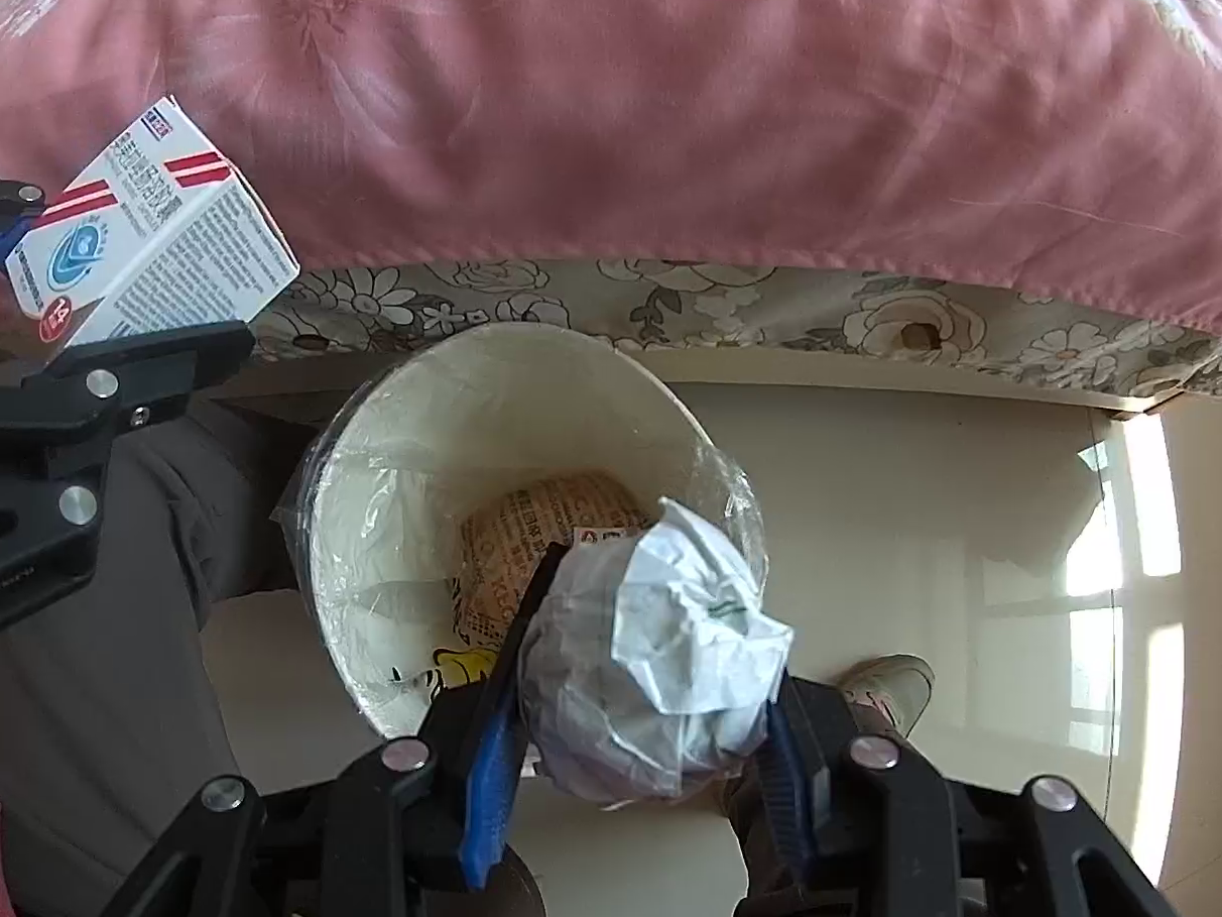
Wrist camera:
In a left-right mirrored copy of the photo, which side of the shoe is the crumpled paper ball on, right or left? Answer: right
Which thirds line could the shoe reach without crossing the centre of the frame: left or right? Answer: right
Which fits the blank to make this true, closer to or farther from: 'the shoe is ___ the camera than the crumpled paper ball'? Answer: farther from
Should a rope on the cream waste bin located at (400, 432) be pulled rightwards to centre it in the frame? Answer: yes
